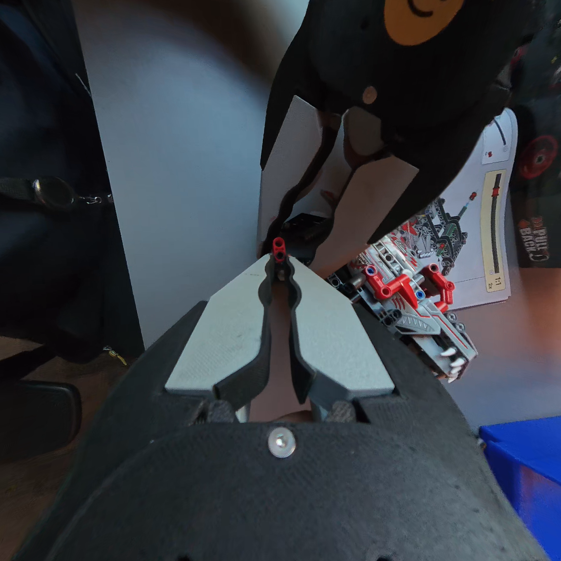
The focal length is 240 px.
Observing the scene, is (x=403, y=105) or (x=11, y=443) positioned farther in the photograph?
(x=11, y=443)

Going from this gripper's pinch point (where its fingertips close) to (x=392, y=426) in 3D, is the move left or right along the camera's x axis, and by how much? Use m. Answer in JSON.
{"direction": "right", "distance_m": 0.027}

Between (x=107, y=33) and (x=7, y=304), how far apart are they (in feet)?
0.843

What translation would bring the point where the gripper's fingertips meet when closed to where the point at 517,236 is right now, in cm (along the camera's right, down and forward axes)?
(24.0, -3.0, 8.5)

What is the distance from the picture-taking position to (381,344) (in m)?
0.078

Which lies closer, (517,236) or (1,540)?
(517,236)

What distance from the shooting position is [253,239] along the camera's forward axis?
0.699 ft

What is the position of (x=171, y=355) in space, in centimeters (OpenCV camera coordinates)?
(-3.4, 2.3, 7.3)

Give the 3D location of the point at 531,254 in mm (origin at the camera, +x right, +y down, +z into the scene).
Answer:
(244, -25, 228)

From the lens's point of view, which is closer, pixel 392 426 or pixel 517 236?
pixel 392 426

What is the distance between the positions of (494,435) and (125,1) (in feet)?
1.664

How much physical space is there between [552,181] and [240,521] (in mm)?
314

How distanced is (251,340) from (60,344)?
0.344 m

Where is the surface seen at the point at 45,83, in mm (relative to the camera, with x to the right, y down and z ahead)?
(-216, -181, 216)

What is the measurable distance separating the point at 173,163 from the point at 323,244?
15.4 centimetres

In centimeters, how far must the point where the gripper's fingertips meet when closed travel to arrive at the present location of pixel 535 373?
31.3

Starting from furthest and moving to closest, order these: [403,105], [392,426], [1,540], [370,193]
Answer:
[1,540]
[370,193]
[403,105]
[392,426]

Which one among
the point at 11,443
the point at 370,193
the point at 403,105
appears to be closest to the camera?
the point at 403,105

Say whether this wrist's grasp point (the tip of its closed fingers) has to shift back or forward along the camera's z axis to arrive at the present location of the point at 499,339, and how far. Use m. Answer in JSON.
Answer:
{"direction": "forward", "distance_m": 0.093}

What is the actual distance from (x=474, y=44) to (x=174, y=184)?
0.200 meters

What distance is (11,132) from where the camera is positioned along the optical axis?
186 mm

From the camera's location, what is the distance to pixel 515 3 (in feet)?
0.235

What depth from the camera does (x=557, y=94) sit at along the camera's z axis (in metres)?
0.187

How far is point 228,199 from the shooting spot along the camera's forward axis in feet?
0.685

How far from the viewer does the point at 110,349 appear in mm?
312

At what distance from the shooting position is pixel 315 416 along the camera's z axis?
220 mm

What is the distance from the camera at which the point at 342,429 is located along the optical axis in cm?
5.2
